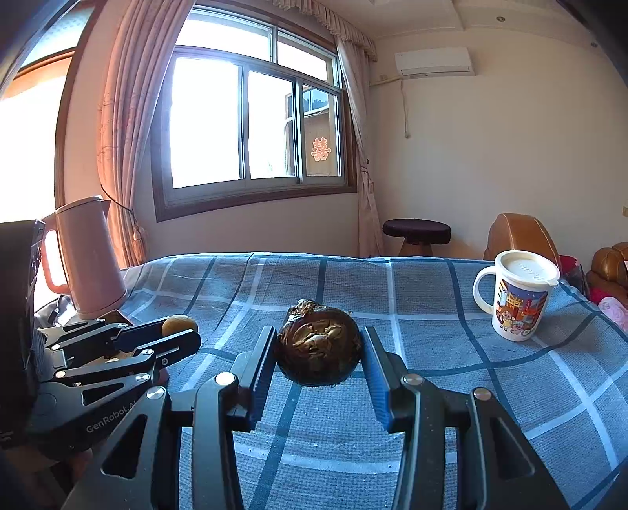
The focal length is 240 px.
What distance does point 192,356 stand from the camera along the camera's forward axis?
25.0 cm

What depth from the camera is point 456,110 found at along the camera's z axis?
63.87 inches

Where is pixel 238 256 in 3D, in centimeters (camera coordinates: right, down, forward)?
(-14.1, -2.5, 42.0)

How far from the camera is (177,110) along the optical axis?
967mm

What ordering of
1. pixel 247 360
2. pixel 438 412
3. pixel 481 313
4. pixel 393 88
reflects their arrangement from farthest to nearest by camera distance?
pixel 393 88 > pixel 481 313 > pixel 247 360 > pixel 438 412

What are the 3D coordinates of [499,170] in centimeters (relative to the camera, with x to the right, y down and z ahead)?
(164.3, -90.0, 157.2)

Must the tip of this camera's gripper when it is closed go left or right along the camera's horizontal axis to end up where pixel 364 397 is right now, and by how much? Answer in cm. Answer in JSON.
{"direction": "right", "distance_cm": 4.2}

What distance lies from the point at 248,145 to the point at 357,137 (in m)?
1.175

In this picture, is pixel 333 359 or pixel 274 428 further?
pixel 274 428

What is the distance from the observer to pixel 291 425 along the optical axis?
0.171 metres

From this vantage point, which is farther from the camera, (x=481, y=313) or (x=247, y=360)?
(x=481, y=313)

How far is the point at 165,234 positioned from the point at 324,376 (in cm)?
124.0

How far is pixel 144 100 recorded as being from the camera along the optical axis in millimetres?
667

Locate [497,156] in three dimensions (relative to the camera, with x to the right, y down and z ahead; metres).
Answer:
(1.628, -1.023, 1.535)

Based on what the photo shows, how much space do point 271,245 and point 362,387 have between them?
58.55 inches

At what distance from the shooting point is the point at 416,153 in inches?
80.80

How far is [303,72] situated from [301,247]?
151.4cm

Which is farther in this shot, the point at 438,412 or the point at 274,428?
the point at 274,428

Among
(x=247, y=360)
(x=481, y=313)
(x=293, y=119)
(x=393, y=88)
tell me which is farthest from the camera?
(x=393, y=88)

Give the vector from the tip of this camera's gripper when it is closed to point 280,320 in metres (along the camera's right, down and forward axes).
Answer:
(-0.050, 0.032, 0.188)

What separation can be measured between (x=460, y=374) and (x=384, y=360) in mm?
183

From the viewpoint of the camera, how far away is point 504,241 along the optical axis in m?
1.014

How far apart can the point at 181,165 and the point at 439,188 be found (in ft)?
7.084

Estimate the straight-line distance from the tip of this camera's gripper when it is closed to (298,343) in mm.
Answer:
26

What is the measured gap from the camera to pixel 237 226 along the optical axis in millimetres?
1388

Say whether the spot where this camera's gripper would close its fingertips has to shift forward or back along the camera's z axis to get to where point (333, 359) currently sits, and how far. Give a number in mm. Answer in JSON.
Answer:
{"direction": "back", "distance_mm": 28}

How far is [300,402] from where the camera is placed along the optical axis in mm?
195
